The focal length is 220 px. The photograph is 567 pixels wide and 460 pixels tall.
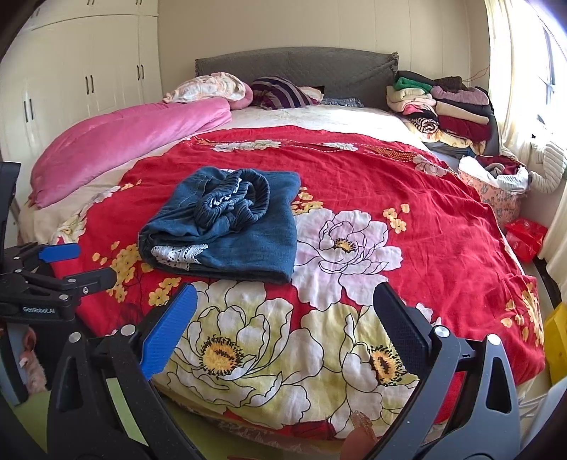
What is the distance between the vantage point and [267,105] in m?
1.436

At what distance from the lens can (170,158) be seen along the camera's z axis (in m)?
0.490

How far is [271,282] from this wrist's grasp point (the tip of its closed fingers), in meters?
0.093

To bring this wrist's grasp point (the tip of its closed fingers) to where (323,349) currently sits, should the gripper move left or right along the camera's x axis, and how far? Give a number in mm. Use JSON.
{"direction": "right", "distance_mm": 33}

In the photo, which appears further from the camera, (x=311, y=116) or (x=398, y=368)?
(x=311, y=116)

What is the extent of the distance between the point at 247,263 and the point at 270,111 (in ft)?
4.432

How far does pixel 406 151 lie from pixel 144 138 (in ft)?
2.998

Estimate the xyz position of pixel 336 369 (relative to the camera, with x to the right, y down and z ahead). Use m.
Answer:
(0.044, 0.119, 0.150)

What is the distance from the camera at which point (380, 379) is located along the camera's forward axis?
0.438 feet

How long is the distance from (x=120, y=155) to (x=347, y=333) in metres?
0.884

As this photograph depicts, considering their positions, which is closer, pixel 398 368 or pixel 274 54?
pixel 398 368

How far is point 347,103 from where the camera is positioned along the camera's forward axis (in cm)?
163.0

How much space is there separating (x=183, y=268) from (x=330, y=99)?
1959 millimetres

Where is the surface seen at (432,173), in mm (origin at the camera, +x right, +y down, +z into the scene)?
(359, -125, 425)

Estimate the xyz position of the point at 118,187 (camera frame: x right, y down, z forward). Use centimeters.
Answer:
(-40.8, -9.5, 42.7)

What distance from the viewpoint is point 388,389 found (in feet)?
0.410

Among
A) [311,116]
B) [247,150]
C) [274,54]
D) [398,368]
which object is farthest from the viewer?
[274,54]

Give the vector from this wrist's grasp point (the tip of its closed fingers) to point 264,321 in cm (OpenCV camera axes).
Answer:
(-1.8, 5.3, 6.0)

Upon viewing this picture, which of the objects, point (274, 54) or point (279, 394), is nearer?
point (279, 394)

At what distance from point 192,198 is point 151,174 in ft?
0.921

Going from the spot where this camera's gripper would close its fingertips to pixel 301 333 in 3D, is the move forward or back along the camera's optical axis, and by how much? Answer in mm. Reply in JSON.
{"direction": "forward", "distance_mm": 48}

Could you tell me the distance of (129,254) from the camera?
25.6 centimetres

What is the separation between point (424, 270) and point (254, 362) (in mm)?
213

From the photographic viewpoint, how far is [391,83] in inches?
60.52

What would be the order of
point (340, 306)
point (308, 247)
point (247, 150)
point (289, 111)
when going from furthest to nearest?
point (289, 111) → point (247, 150) → point (308, 247) → point (340, 306)

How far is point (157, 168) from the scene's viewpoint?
475 mm

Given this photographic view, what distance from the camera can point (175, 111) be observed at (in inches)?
31.81
